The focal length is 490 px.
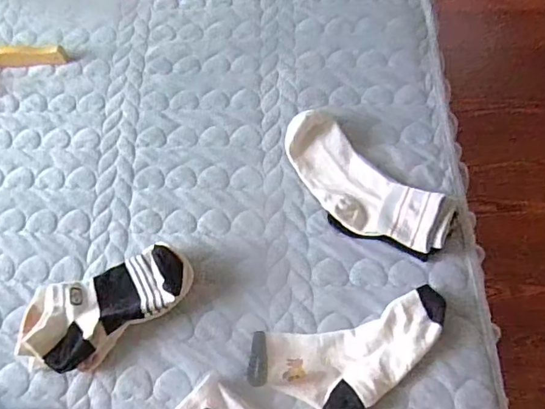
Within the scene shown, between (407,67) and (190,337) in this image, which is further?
(407,67)

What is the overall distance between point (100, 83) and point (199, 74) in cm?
15.1

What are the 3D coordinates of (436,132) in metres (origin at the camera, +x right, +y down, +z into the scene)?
(0.213, -0.093, 0.639)

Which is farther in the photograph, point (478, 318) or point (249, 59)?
point (249, 59)

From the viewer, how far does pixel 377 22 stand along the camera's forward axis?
727 millimetres

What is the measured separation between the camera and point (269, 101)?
2.264ft

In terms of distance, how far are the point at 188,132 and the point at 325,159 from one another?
0.647ft

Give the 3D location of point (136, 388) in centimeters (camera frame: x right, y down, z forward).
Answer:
(-14.7, 19.8, 52.5)

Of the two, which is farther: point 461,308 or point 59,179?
point 59,179

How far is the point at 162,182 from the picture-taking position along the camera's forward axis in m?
0.645

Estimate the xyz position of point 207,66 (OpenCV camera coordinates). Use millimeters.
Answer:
(-98, -206, 728)

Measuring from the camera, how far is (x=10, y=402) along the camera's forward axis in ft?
1.726

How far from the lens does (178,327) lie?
1.815ft

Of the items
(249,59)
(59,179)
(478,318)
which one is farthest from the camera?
(249,59)

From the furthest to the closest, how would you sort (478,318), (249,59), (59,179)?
(249,59), (59,179), (478,318)

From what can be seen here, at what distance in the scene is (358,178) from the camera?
1.984 ft

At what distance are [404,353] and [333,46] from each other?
17.44 inches

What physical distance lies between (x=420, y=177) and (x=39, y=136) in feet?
1.724

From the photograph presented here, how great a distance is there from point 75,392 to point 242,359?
185mm

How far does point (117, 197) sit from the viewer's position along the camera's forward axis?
640mm

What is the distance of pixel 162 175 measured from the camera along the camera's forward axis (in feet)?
2.132

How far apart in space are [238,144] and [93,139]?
20.7 cm

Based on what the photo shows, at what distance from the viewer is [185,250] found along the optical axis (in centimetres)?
59.7
